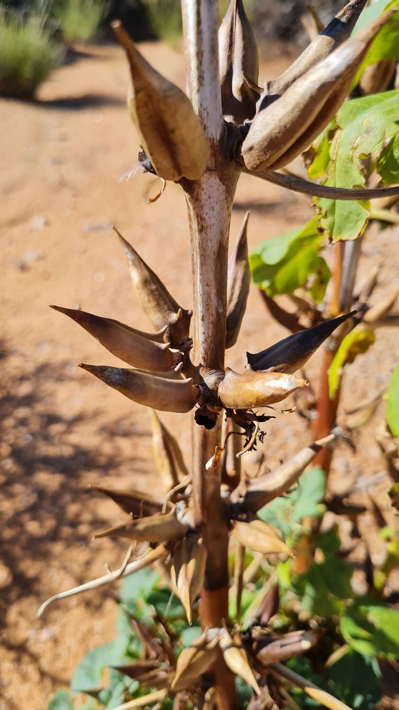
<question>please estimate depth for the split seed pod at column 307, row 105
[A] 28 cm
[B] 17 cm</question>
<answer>B</answer>
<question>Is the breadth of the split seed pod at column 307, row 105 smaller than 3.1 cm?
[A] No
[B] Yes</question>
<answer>B</answer>
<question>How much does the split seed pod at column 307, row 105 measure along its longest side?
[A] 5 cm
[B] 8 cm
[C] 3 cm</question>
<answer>A</answer>
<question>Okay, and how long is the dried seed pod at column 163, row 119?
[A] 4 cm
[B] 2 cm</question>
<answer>A</answer>
